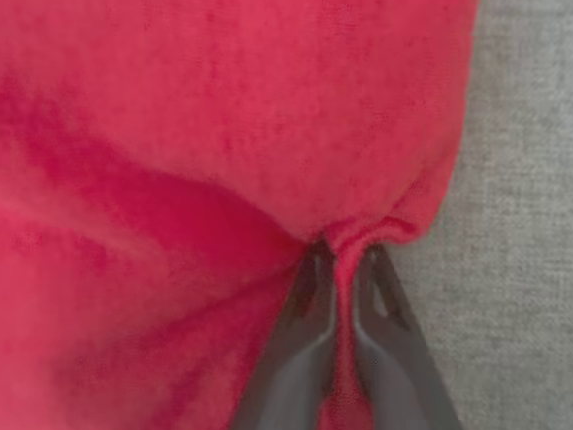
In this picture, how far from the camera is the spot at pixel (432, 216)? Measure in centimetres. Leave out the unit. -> 9.5
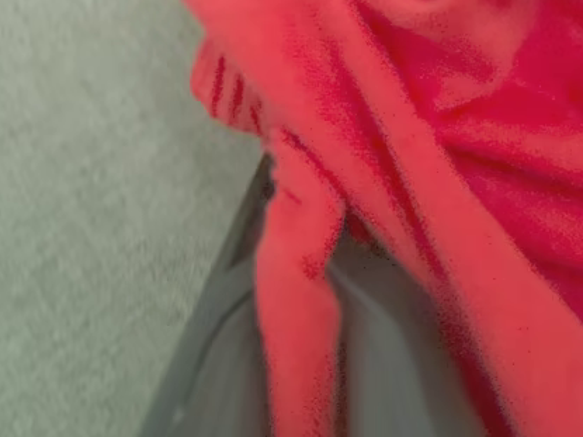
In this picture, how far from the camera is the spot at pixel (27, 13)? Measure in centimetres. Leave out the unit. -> 18.1
